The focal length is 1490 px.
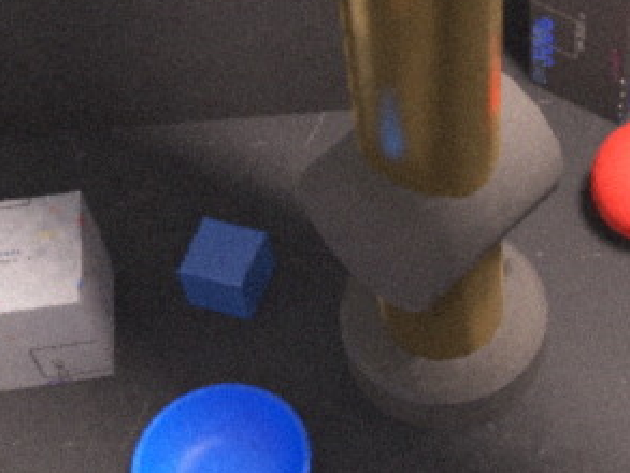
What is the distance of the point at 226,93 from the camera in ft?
2.872

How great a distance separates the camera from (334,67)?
0.857 m

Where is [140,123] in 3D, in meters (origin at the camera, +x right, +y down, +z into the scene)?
(-0.101, -0.067, 0.898)

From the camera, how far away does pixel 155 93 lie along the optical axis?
2.870 ft

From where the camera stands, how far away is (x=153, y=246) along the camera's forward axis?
0.851 metres

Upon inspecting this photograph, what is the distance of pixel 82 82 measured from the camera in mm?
866

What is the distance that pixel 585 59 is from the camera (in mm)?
832

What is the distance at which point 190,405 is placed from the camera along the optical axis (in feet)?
2.521

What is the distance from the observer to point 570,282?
806mm
